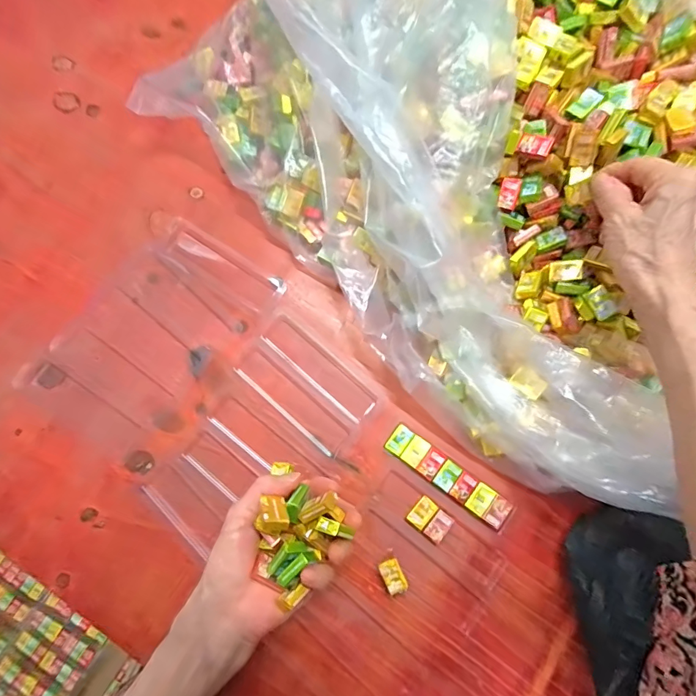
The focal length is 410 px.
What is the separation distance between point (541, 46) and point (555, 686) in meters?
0.534

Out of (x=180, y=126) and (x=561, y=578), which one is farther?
(x=180, y=126)

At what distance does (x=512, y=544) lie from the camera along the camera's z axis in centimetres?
34.4

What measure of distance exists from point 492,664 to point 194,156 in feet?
1.819

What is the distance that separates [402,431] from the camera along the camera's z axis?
0.365 m

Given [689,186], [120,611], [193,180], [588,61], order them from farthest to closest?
[193,180] → [588,61] → [120,611] → [689,186]

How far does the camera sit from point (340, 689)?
31.7 centimetres

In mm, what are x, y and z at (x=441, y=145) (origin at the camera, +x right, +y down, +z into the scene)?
(74, -161, 346)

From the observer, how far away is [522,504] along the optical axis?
35.4 cm

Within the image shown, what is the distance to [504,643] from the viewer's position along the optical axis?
0.330 metres

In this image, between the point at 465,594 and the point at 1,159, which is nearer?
the point at 465,594

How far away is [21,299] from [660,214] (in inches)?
20.82

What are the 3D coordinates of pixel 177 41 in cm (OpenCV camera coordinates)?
(-19.7, -34.9, 48.8)

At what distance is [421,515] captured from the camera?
0.346 m

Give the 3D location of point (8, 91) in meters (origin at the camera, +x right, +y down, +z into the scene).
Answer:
(-0.381, -0.285, 0.465)

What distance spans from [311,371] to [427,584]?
0.211 m

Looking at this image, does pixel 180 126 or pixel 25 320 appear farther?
pixel 180 126

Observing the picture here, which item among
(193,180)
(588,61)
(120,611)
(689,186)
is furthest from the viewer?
(193,180)

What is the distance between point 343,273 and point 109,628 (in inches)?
14.23

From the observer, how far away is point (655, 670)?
0.227 meters

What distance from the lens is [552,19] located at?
37.9cm

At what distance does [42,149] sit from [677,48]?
2.009ft

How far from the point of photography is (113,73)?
485mm
